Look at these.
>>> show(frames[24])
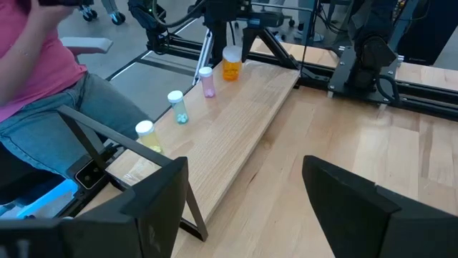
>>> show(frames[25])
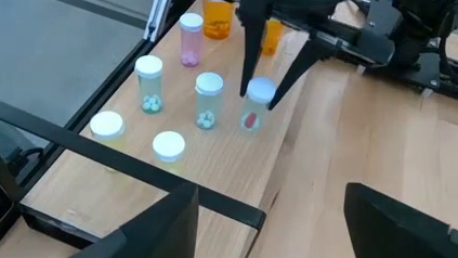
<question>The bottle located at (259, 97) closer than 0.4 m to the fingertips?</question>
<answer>yes</answer>
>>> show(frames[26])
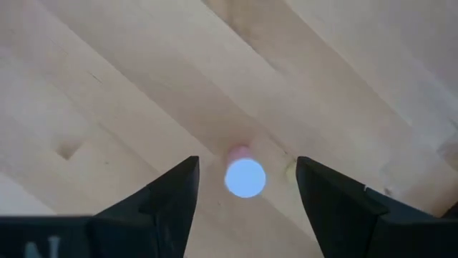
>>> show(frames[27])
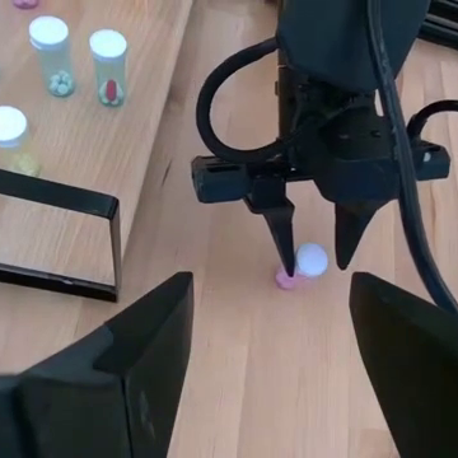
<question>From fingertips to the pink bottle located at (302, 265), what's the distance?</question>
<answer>0.219 m</answer>
